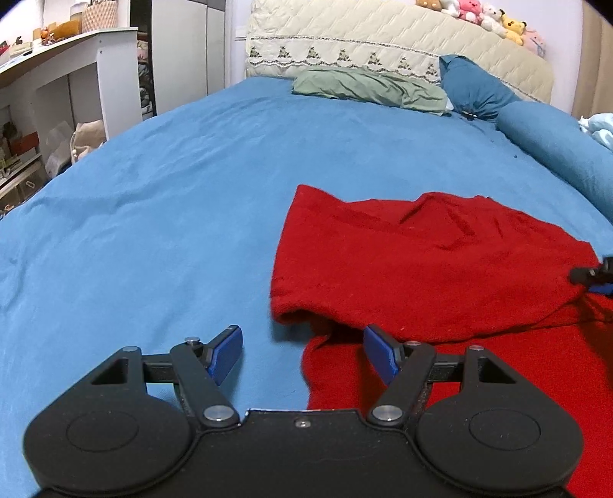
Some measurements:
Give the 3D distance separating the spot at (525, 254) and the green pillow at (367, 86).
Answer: 93.5 centimeters.
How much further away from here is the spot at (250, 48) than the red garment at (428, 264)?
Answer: 95.8 centimeters.
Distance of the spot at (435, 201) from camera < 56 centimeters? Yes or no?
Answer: Yes.
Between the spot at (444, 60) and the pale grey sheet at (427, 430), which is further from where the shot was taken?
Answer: Not found.
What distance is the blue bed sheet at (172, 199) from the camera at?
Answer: 28.0 centimeters.
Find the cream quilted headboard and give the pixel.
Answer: (383, 41)
